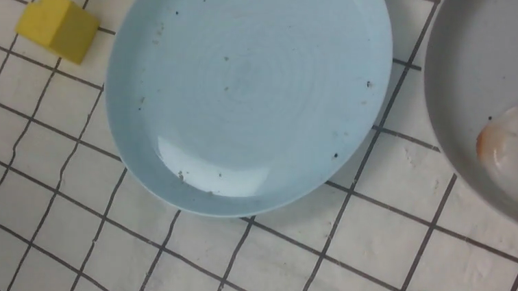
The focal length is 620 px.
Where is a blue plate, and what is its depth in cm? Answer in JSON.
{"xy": [249, 70], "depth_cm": 39.3}
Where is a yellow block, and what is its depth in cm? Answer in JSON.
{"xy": [57, 24], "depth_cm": 42.0}
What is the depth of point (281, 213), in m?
0.367
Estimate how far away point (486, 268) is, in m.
0.319
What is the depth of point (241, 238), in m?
0.373
